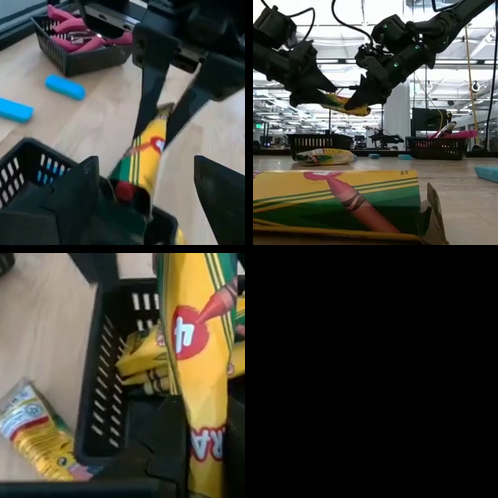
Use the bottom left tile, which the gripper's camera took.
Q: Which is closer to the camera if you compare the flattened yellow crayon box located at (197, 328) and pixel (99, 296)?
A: flattened yellow crayon box located at (197, 328)
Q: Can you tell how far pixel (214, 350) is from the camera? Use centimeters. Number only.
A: 9.0
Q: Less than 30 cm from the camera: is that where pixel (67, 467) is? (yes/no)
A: Yes
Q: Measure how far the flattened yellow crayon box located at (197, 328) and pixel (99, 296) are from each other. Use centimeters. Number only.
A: 12.6
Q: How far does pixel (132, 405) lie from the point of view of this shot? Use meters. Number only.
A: 0.233
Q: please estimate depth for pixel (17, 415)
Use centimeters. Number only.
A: 21.8
